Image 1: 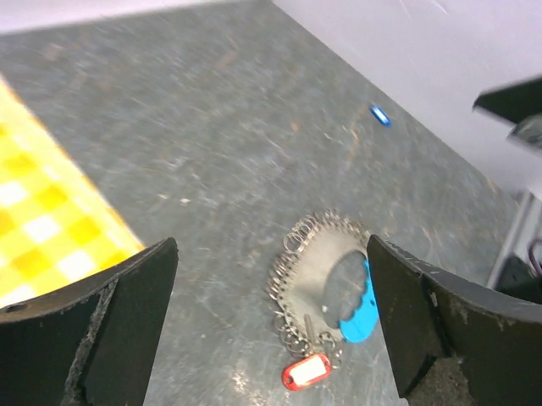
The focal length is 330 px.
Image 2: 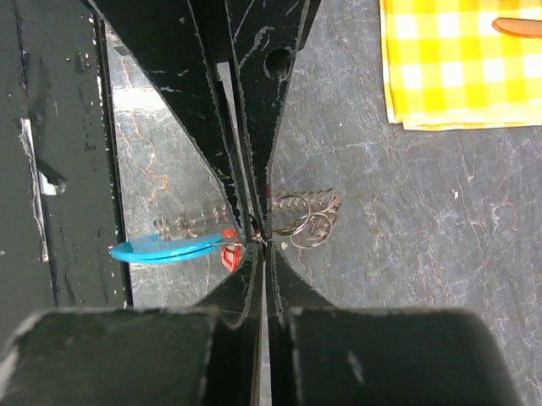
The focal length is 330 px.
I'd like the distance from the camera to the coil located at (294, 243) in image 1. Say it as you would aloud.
Forty-one centimetres.

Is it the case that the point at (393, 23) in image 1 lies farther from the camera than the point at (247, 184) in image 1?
Yes.

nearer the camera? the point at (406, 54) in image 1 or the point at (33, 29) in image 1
The point at (33, 29) in image 1.

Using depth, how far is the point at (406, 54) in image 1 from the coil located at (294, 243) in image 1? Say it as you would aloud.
Fifty centimetres.

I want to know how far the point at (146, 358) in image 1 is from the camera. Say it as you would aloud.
Eleven centimetres.

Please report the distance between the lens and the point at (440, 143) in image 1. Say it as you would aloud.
Sixty-five centimetres.

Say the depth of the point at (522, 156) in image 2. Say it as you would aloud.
Thirty-eight centimetres.

